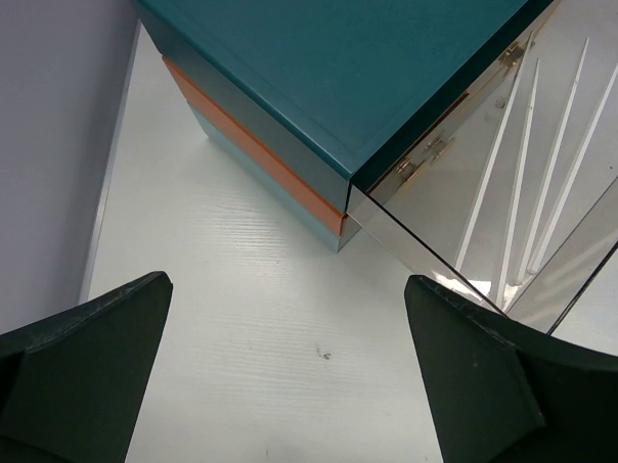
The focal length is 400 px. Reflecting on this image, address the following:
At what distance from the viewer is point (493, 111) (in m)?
0.506

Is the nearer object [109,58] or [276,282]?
[276,282]

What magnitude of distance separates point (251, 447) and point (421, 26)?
0.415 m

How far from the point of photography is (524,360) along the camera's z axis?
0.073 meters

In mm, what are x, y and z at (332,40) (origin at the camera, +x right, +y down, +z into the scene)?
(15, -127, 267)

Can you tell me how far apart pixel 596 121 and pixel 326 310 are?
0.406 m

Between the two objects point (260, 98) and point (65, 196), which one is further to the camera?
point (65, 196)

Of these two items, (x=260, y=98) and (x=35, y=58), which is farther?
(x=35, y=58)

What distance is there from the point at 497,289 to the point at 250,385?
0.293m

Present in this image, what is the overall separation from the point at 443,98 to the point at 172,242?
1.129ft

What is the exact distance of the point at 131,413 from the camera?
0.117 m

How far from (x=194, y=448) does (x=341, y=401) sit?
0.163 m

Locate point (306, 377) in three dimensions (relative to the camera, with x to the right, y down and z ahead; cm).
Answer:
(-0.3, 15.8, 43.0)

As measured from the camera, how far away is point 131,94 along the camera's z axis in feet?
1.772

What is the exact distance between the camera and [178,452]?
415mm

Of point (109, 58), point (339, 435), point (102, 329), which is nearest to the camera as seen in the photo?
point (102, 329)

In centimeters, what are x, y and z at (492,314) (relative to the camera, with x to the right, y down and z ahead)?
(4.7, 2.1, 10.2)

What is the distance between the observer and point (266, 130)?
0.287 metres

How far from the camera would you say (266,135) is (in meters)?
0.297

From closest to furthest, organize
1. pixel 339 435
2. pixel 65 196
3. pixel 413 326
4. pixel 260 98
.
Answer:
pixel 413 326 → pixel 260 98 → pixel 339 435 → pixel 65 196

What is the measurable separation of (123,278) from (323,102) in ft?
1.135

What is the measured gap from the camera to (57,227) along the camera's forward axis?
464 mm

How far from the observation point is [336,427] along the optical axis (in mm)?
415
